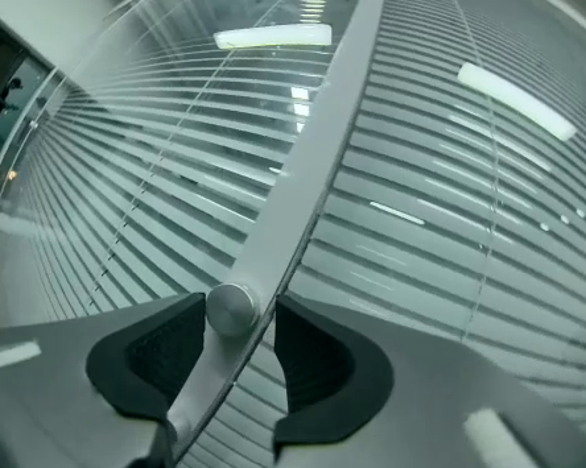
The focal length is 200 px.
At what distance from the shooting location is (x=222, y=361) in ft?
0.386

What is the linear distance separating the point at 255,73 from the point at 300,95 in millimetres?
75

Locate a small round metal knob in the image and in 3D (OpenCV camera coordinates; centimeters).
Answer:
(231, 307), at (-3.3, 4.2, 10.7)

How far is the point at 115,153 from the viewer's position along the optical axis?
7.94 inches

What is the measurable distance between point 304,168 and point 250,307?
0.314 ft

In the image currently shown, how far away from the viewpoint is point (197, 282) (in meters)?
0.158

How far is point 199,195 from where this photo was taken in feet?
0.568

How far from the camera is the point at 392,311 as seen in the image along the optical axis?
13.4 centimetres

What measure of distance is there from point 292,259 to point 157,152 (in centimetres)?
20.7

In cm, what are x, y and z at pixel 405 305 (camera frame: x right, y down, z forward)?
(7.8, 4.9, 13.3)

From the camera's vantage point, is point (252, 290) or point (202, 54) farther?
point (202, 54)

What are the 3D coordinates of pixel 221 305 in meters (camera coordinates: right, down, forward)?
(-0.040, 0.042, 0.108)

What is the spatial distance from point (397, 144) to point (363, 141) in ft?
0.095

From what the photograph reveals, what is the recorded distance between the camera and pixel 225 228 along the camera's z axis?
165mm

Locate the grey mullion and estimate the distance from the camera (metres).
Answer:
(330, 123), 0.137 metres

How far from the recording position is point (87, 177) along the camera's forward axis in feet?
0.653

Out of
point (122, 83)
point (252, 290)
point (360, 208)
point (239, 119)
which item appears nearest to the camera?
point (252, 290)

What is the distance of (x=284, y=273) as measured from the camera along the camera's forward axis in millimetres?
123
